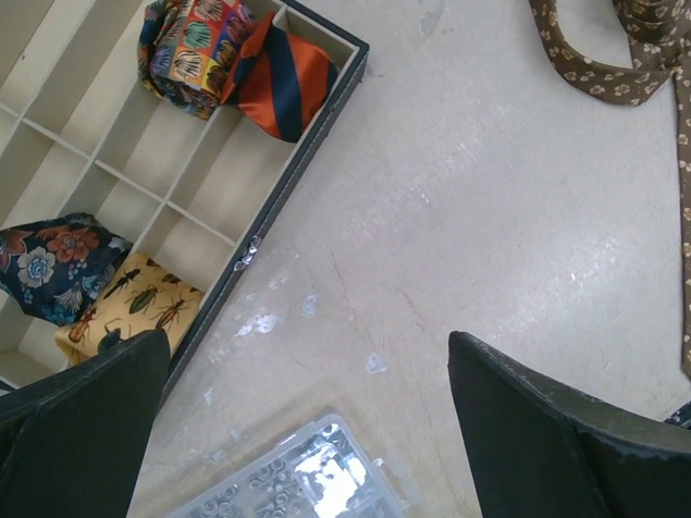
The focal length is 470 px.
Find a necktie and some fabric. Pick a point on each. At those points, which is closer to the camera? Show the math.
Necktie: at (664, 22), depth ≈ 35.8 cm
Fabric: at (52, 258), depth ≈ 29.1 cm
Comparison: 29.1 < 35.8
Answer: fabric
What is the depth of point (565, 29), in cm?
37.7
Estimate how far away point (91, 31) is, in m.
0.34
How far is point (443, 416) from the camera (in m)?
0.37
